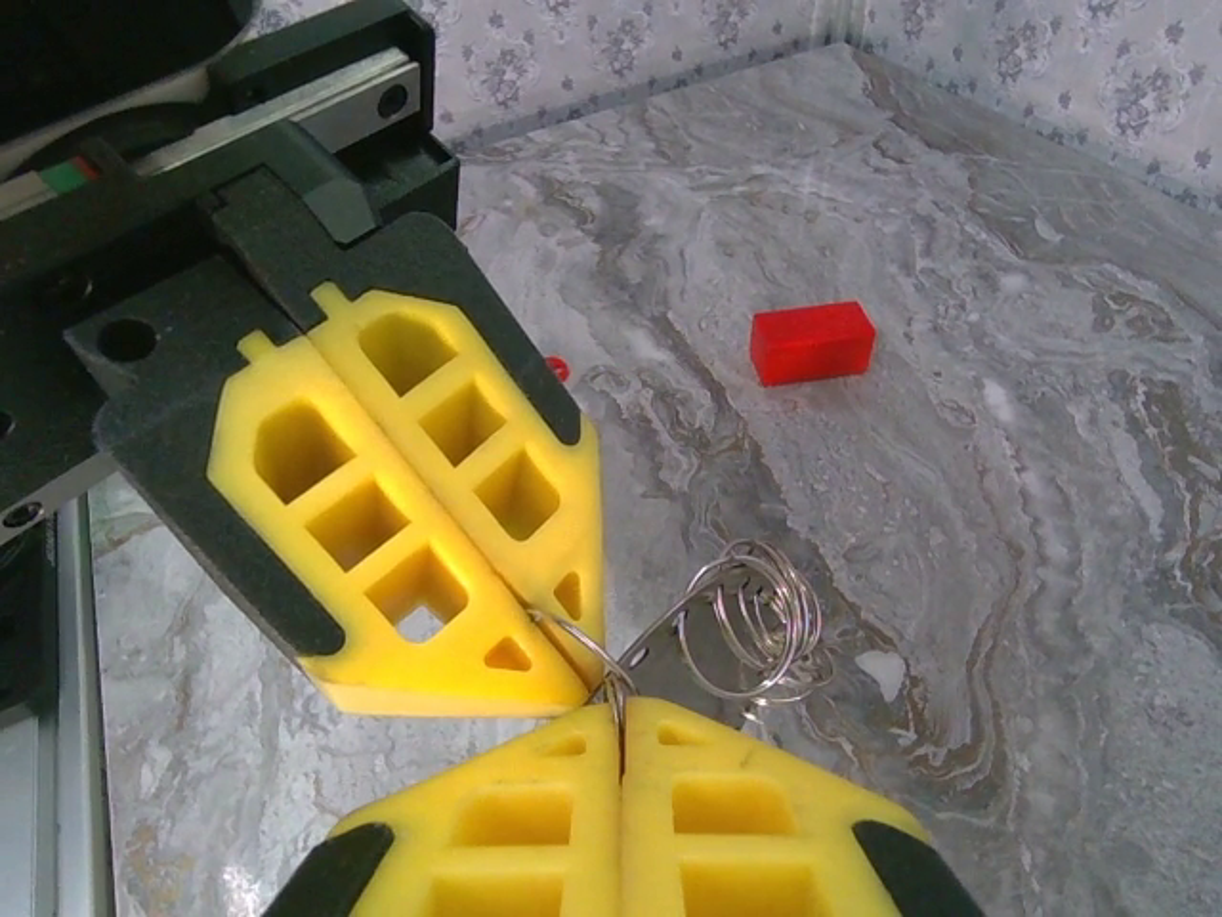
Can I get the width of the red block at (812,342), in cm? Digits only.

3.8

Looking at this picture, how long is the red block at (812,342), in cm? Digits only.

6.6

